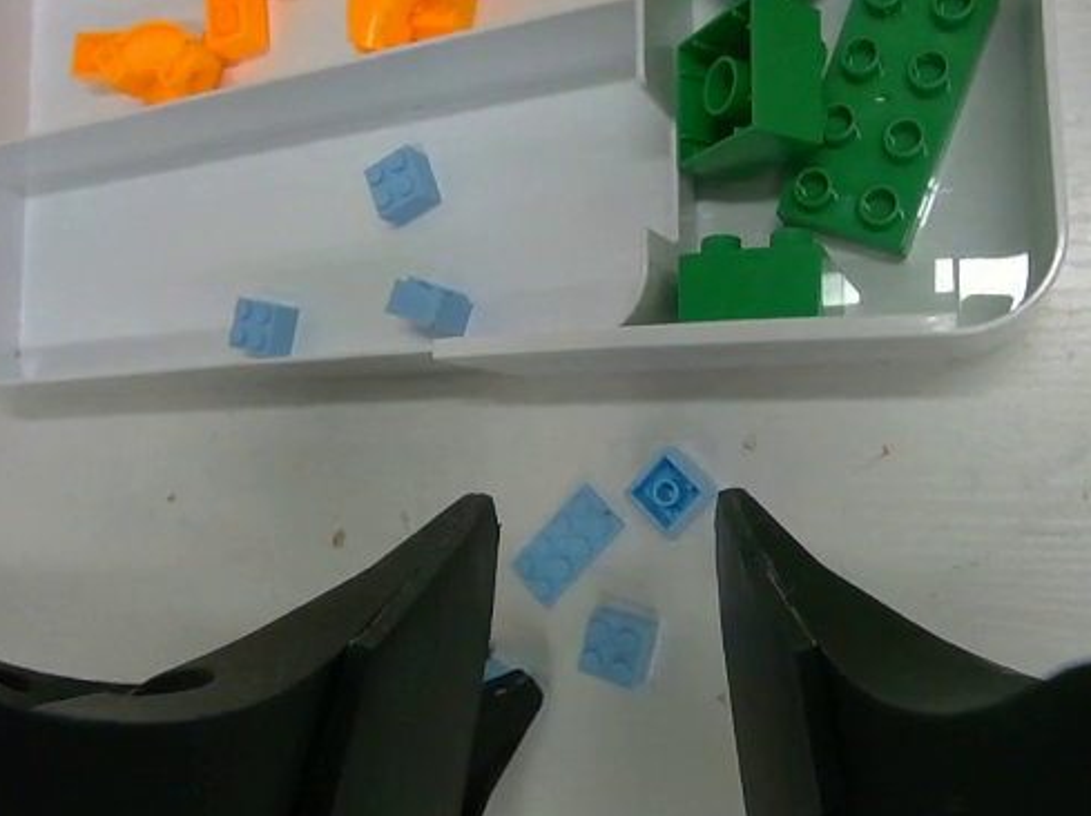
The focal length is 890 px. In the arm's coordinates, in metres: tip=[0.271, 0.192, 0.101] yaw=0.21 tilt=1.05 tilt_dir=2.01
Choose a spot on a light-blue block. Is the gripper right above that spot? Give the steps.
Light-blue block: at (583, 525)
Spot straight below the gripper: (734, 510)
Error right in the picture ≈ -0.040 m
Error up in the picture ≈ -0.003 m
Picture right, in the arm's axes = (cos(yaw), sin(yaw)) = (cos(0.21), sin(0.21)) = (0.978, 0.208)
Picture up, in the arm's axes = (-sin(yaw), cos(yaw)) = (-0.208, 0.978)
Move = error right × picture right + error up × picture up = -0.040 × (0.978, 0.208) + (-0.003) × (-0.208, 0.978) = (-0.038, -0.011) m
Target = tip + move = (0.271, 0.192) + (-0.038, -0.011) = (0.233, 0.181) m
Length of the move = √((-0.038)² + (-0.011)²) = 0.040 m
Lined up (within 0.02 m)? 0.040 ≥ 0.02, so no
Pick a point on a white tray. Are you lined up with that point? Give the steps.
White tray: at (99, 228)
Spot straight below the gripper: (734, 510)
Error right in the picture ≈ -0.225 m
Error up in the picture ≈ 0.102 m
Picture right, in the arm's axes = (cos(yaw), sin(yaw)) = (cos(0.21), sin(0.21)) = (0.978, 0.208)
Picture up, in the arm's axes = (-sin(yaw), cos(yaw)) = (-0.208, 0.978)
Move = error right × picture right + error up × picture up = -0.225 × (0.978, 0.208) + 0.102 × (-0.208, 0.978) = (-0.241, 0.053) m
Target = tip + move = (0.271, 0.192) + (-0.241, 0.053) = (0.030, 0.245) m
Length of the move = √((-0.241)² + 0.053²) = 0.247 m
Lined up (within 0.02 m)? 0.247 ≥ 0.02, so no
